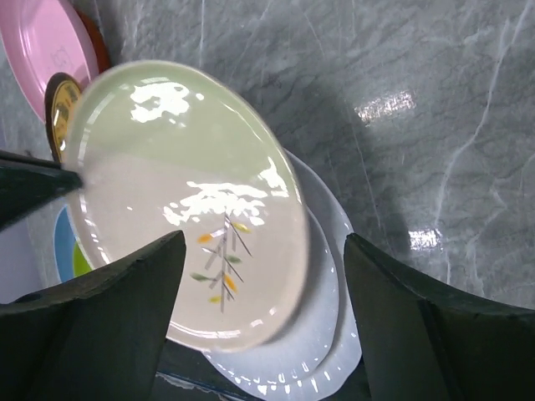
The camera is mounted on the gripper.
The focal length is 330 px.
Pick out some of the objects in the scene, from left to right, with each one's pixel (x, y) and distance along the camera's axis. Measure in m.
- pink plate: [42, 38]; 0.430 m
- black and gold lid: [63, 92]; 0.405 m
- blue bowl: [64, 241]; 0.427 m
- brown bowl: [102, 54]; 0.376 m
- white plate: [303, 343]; 0.224 m
- white plate: [344, 354]; 0.205 m

